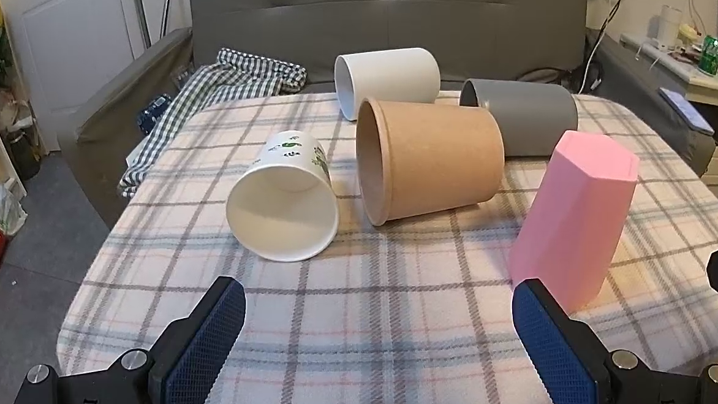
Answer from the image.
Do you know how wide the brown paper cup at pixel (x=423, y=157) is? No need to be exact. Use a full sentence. The true width of the brown paper cup at pixel (x=423, y=157) is 7 centimeters.
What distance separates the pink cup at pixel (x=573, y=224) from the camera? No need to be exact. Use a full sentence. Seen from the camera, the pink cup at pixel (x=573, y=224) lies at a depth of 17 centimeters.
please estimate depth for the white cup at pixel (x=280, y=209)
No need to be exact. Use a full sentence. In camera coordinates, the white cup at pixel (x=280, y=209) has a depth of 24 centimeters.
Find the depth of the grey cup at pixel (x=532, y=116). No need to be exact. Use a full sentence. From where the picture was taken, the grey cup at pixel (x=532, y=116) is about 30 centimeters away.
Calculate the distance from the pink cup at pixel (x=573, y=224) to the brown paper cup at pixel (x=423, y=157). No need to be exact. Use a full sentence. The Euclidean distance from the pink cup at pixel (x=573, y=224) to the brown paper cup at pixel (x=423, y=157) measures 10 centimeters.
